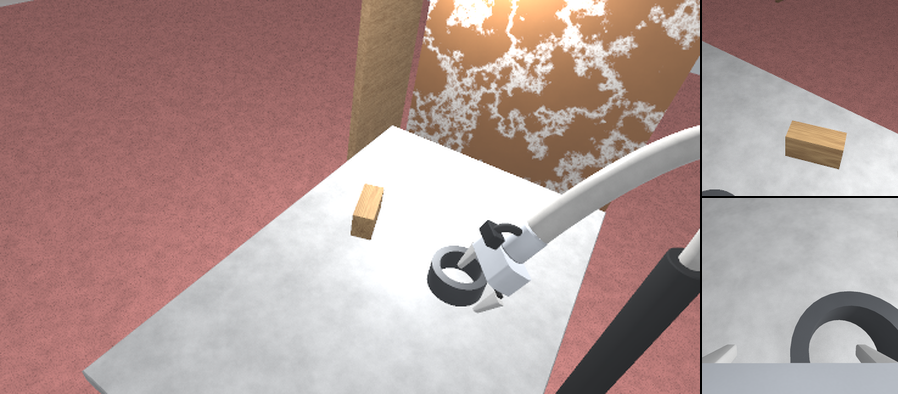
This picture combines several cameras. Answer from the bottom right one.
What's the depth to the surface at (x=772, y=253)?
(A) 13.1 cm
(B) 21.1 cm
B
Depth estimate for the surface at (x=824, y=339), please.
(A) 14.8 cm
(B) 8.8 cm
A
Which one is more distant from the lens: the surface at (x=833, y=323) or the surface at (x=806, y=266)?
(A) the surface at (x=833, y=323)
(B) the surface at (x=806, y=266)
B
